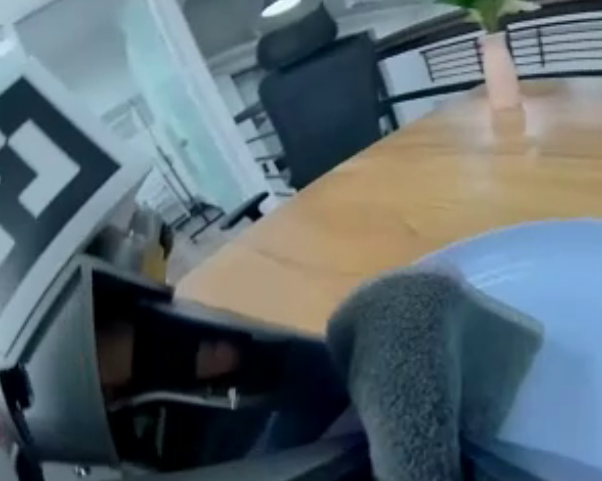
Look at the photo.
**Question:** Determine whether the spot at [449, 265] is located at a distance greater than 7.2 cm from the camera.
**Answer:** Yep.

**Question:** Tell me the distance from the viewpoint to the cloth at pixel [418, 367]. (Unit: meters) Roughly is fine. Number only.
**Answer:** 0.08

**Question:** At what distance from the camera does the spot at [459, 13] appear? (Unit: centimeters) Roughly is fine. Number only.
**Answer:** 74

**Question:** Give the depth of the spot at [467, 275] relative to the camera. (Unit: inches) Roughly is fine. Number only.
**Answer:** 6

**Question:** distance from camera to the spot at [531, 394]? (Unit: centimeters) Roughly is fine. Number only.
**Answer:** 10

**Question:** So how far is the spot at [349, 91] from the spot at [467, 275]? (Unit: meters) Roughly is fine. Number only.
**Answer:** 1.04

